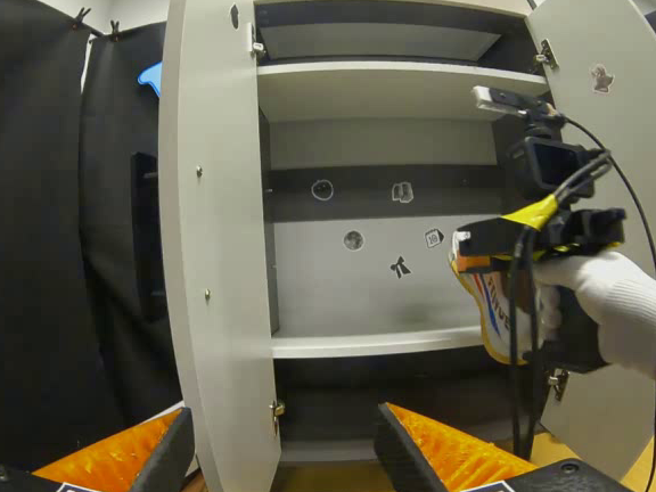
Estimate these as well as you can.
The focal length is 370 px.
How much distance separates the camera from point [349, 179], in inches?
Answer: ~28.2 in.
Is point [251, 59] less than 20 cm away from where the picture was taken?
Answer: No.
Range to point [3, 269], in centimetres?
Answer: ~57.1 cm.
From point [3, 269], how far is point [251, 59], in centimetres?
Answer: ~72.4 cm.
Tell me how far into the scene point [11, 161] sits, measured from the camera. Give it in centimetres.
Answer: ~59.1 cm.
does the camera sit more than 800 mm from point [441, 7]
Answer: No.
